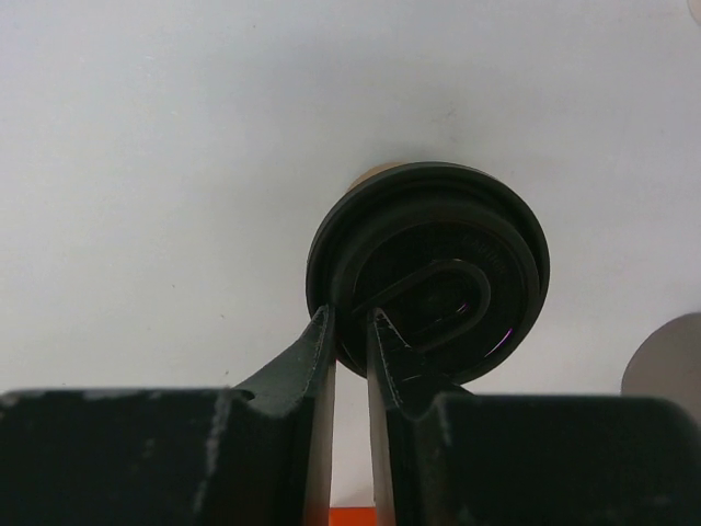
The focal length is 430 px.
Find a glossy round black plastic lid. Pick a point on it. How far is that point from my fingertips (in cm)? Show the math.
Where the fingertips would meet: pixel (351, 314), depth ≈ 14.9 cm
Glossy round black plastic lid: pixel (432, 243), depth ≈ 13.6 cm
Forward = object depth - fingertip depth = 13.6 - 14.9 = -1.3 cm
Right of the fingertips ≈ 2.5 cm
Down from the fingertips ≈ -2.4 cm
Distance = √(forward² + right² + down²) = √((-1.3)² + 2.5² + (-2.4)²) = 3.7 cm
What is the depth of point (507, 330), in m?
0.147
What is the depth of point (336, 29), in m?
0.208
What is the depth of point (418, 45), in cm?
21.8
